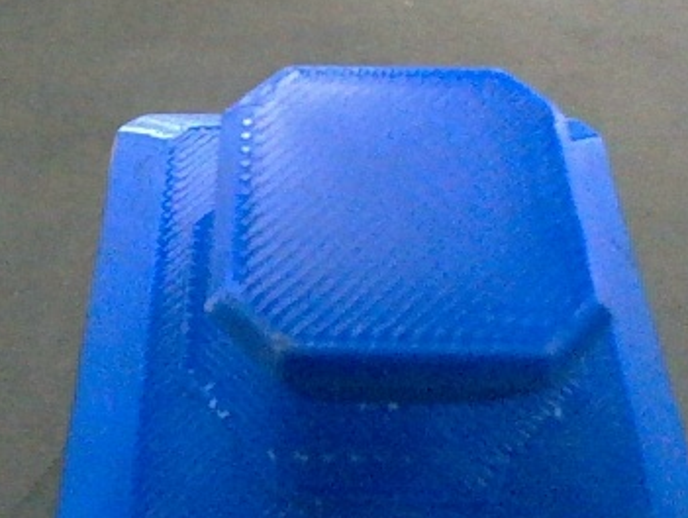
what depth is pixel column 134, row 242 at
Around 7.0 centimeters
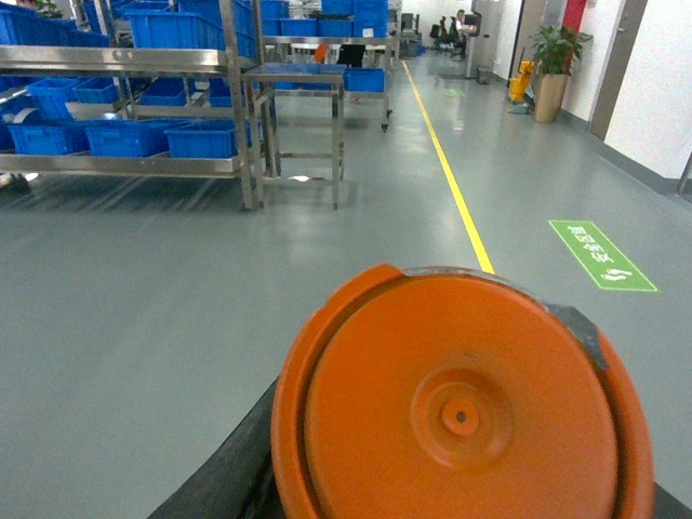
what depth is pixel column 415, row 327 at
Around 7.1 centimeters
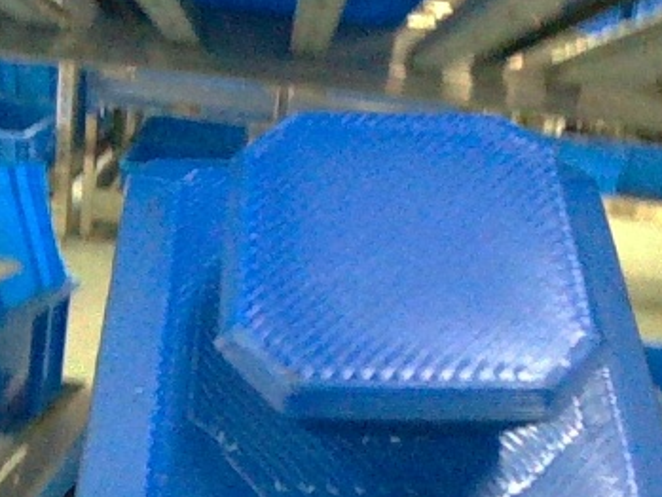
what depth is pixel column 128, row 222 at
Around 6.8 centimeters
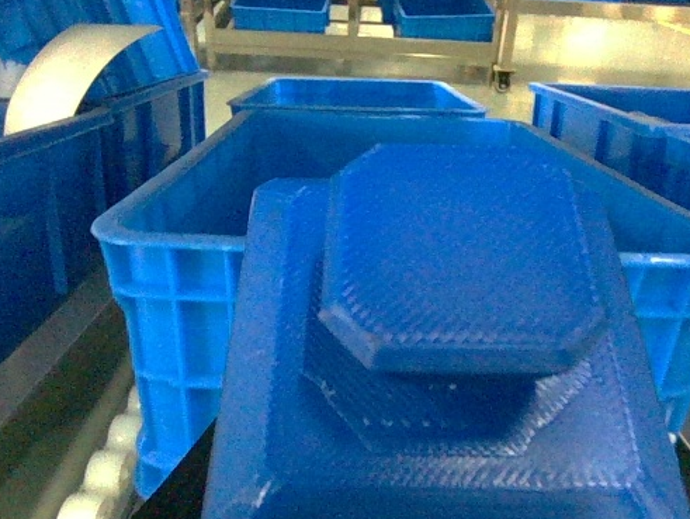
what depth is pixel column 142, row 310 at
Around 27.2 centimeters
